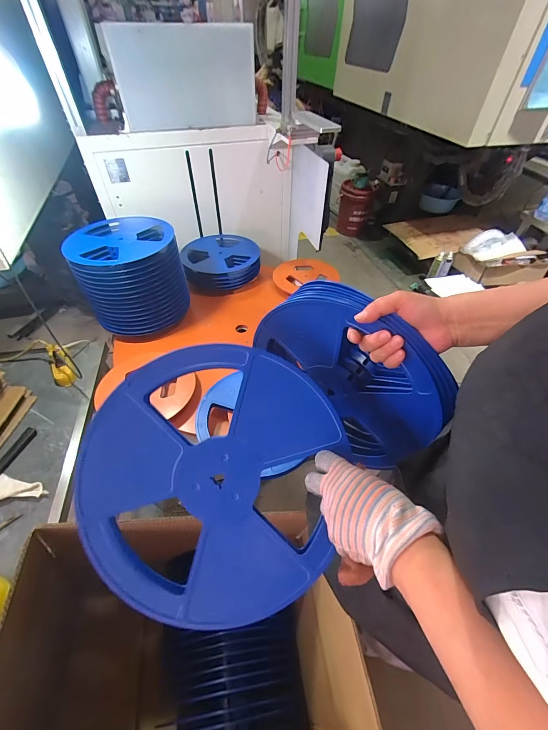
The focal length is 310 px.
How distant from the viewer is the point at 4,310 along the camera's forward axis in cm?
165.0

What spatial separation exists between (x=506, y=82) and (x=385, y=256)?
1.08 metres

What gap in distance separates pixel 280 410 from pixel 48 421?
2.745ft

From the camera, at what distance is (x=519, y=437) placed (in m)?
0.20

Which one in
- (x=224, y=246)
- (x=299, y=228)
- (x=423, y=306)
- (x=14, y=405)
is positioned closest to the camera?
(x=423, y=306)

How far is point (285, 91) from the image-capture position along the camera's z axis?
1582 mm

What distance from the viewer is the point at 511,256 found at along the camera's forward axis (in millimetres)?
1914

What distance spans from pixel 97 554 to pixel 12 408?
754 mm

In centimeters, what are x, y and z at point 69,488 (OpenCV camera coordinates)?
(-53.0, 32.1, 80.4)

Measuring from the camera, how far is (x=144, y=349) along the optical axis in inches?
38.16

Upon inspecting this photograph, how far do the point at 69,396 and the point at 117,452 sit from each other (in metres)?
0.70

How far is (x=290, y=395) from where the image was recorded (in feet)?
1.27

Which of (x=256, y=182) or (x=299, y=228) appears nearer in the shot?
(x=256, y=182)

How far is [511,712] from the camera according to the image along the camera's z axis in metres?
0.20

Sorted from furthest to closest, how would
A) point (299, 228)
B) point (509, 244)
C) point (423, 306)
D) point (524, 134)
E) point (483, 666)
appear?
1. point (509, 244)
2. point (524, 134)
3. point (299, 228)
4. point (423, 306)
5. point (483, 666)

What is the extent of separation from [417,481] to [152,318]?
2.976 feet

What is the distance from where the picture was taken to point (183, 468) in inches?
14.46

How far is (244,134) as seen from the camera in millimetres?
1135

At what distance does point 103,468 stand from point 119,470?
1.9 cm

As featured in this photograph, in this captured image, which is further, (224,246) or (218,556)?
(224,246)

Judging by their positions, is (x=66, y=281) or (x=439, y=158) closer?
(x=66, y=281)

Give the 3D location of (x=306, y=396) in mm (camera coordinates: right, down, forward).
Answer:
(41, 39, 388)

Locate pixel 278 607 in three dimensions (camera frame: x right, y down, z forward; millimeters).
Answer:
(6, 279, 356)
